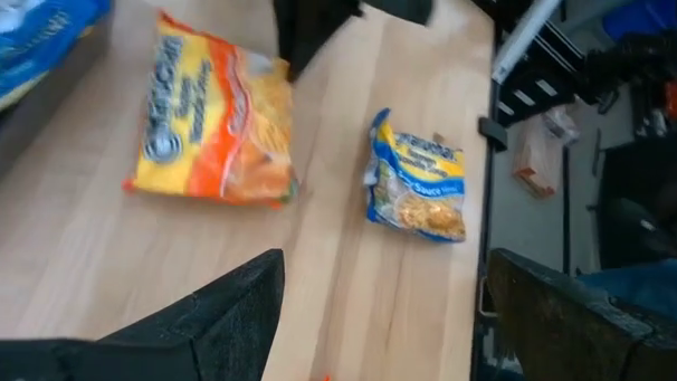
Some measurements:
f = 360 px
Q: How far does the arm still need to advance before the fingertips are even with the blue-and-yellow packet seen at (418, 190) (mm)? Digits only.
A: 235
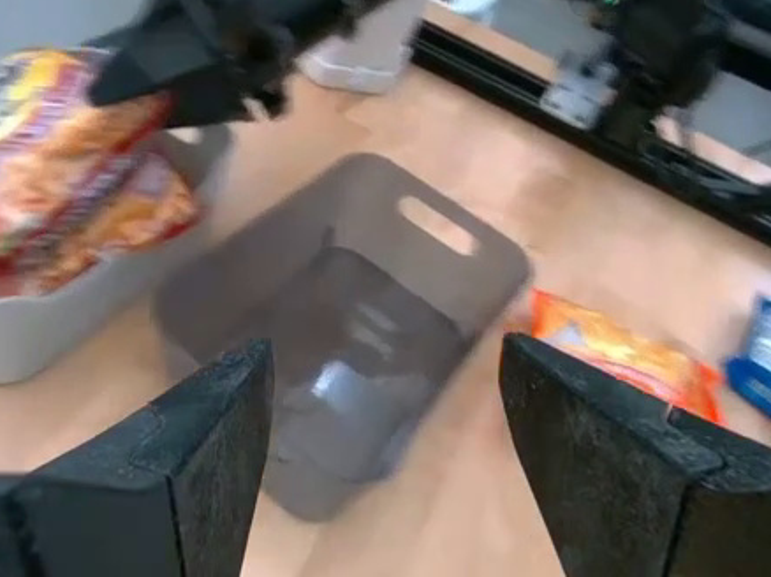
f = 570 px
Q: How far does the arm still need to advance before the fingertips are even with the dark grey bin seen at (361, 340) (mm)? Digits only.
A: 240
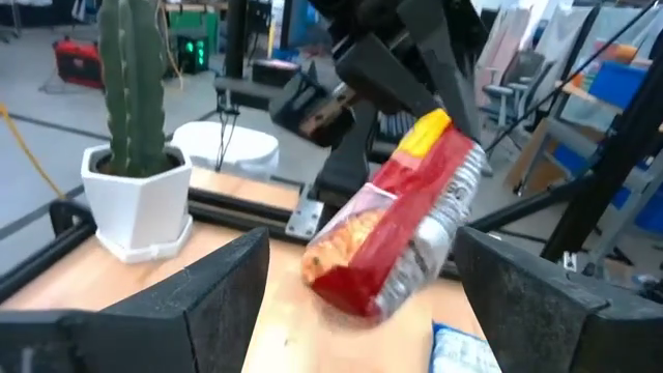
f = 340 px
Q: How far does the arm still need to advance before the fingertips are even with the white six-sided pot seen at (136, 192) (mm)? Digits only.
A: 294
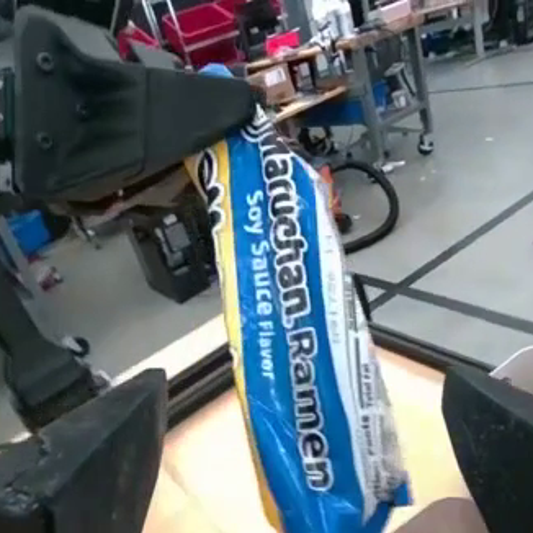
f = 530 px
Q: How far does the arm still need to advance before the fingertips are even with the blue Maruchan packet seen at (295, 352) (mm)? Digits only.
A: 28
